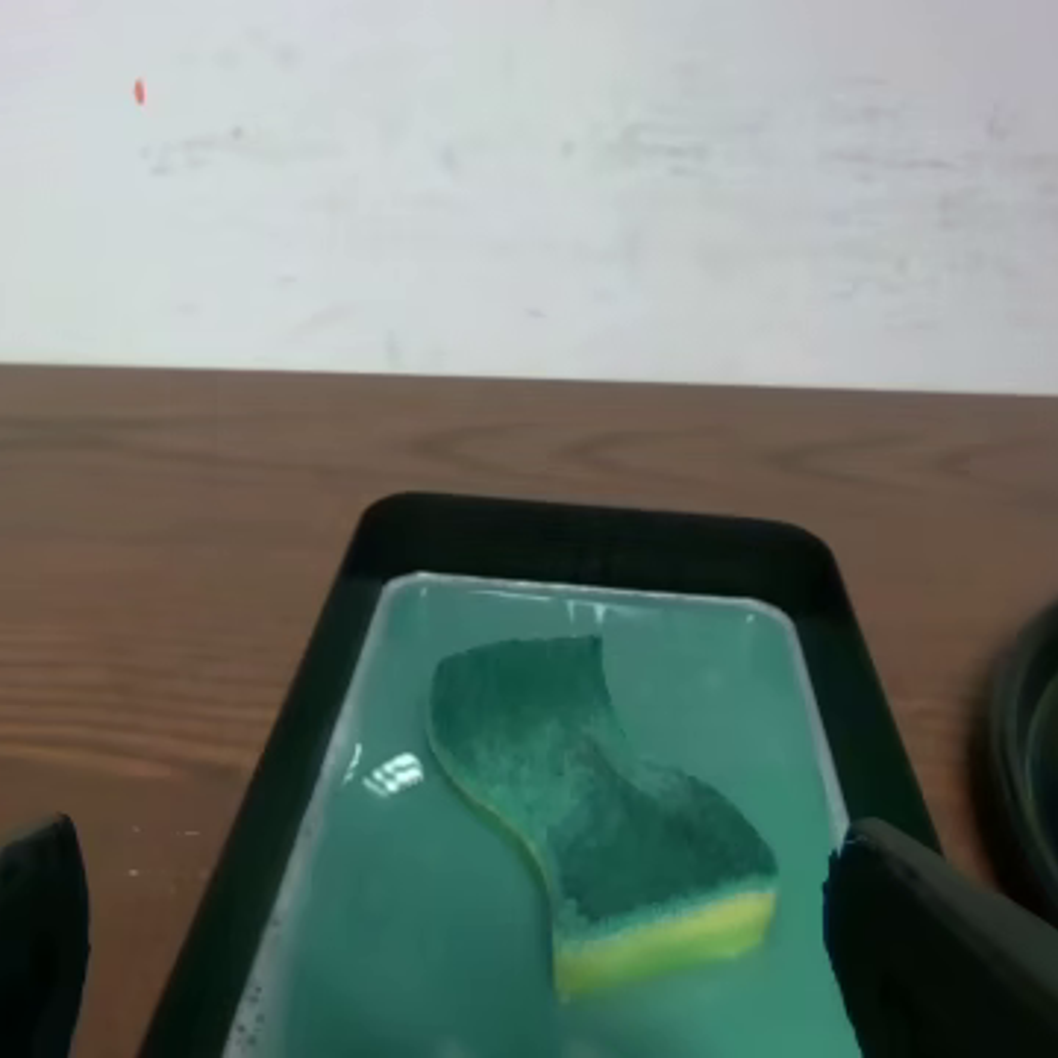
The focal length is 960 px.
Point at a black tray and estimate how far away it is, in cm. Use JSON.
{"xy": [430, 533], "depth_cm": 40.6}
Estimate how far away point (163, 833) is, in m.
0.30
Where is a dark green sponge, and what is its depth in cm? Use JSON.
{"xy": [650, 856], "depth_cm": 25.5}
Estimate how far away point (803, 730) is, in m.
0.34
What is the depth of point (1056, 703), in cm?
35.3
